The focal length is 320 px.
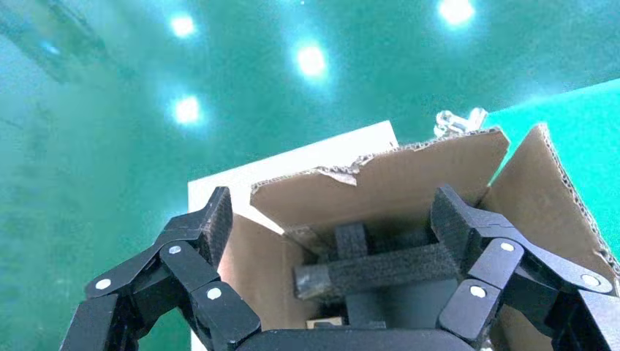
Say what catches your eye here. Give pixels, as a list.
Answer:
- foam block (376, 269)
- carton (409, 175)

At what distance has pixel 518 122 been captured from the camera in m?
0.440

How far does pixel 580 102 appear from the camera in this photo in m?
0.423
